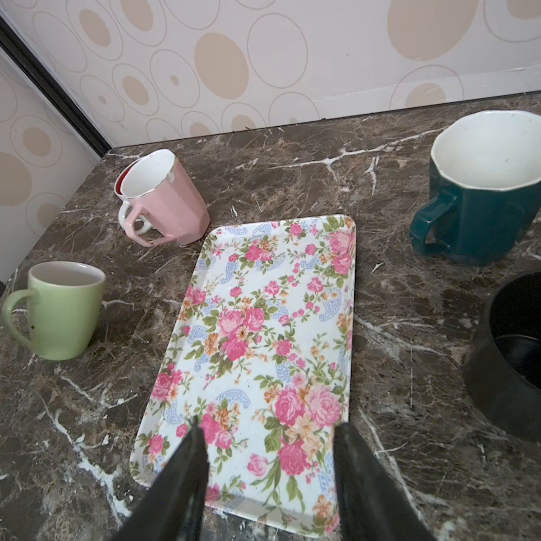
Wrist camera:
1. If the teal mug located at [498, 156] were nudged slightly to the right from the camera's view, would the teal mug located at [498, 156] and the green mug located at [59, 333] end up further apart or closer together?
Further apart
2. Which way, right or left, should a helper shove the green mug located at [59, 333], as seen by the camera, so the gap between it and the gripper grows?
Left
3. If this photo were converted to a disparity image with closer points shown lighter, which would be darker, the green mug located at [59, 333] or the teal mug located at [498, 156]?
The green mug
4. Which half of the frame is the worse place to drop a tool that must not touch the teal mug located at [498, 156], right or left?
Right
